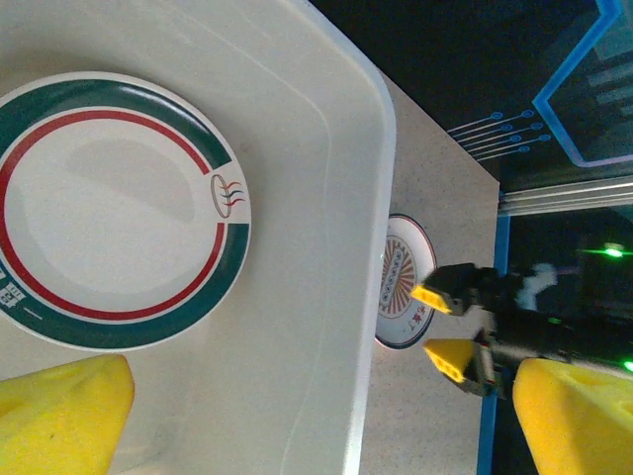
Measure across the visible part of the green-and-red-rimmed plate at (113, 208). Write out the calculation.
True size ~ 18.0 cm
Opposite edges: (125, 76), (125, 349)
Size in pixels = 349 - 76 = 273 px
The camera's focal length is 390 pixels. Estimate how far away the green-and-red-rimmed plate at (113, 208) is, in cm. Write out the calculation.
Depth = focal length * true size / size in pixels = 390 * 18.0 / 273 = 25.7 cm
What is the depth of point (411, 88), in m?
0.577
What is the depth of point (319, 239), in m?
0.268
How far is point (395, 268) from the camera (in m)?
0.538
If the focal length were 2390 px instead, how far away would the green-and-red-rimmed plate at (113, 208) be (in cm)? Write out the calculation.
Depth = focal length * true size / size in pixels = 2390 * 18.0 / 273 = 157.6 cm
